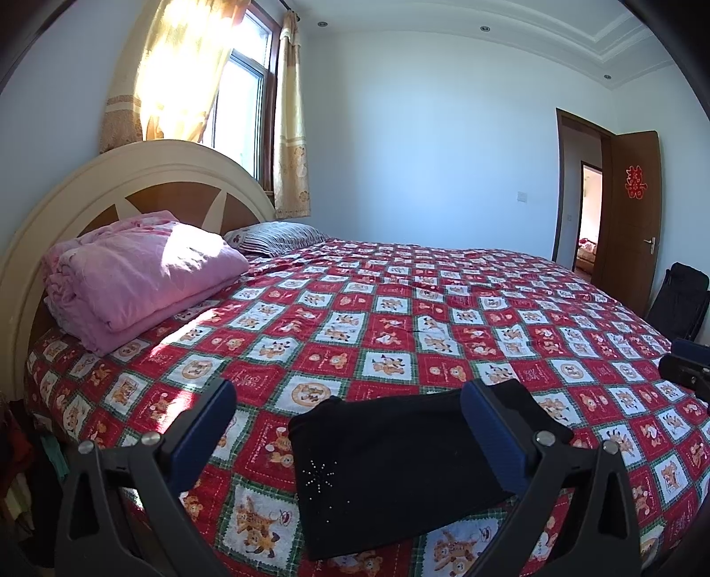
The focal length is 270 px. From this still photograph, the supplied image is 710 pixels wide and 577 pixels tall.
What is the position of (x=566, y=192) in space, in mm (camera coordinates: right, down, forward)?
(3458, -1725, 2962)

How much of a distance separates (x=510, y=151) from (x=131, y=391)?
9.321ft

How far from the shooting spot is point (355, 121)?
81.58 inches

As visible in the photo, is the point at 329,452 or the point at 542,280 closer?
the point at 329,452

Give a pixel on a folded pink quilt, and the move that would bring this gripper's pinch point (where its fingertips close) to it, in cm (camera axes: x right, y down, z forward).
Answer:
(142, 275), offset (-42.0, -8.9, 31.1)

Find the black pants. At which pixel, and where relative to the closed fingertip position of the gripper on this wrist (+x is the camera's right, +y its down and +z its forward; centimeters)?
(399, 462), offset (5.2, 12.2, 10.0)

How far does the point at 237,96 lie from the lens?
1.312 meters

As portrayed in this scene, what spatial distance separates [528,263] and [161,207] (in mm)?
1753

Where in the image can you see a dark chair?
[679, 302]

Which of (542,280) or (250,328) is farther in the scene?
(542,280)

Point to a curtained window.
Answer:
(239, 102)

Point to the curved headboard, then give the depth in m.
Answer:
(132, 177), 0.658 m

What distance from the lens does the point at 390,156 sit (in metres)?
2.148

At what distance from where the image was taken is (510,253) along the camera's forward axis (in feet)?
4.708

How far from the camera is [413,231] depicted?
2.348 metres

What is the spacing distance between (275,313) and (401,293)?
33.4 centimetres

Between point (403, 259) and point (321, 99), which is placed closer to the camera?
point (403, 259)

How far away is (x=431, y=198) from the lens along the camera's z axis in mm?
2208

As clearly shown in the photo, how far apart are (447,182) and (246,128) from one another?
1717 millimetres

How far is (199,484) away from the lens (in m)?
0.211

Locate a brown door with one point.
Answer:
(629, 221)

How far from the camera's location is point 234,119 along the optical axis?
1.383m

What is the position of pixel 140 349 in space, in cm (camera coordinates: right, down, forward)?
(-39.6, 9.0, 40.7)
